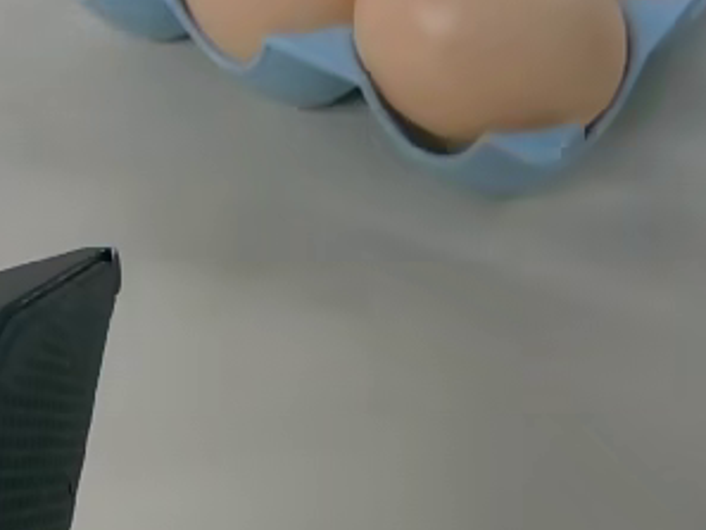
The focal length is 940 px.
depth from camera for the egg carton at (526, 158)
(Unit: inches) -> 6.6
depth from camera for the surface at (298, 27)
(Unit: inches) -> 7.3
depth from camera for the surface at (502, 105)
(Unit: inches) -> 6.7
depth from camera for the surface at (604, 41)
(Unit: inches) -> 6.7
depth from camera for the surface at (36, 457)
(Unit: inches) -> 3.0
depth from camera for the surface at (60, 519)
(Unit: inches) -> 3.3
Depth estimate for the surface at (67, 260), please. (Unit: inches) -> 3.7
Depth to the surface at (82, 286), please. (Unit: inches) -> 3.5
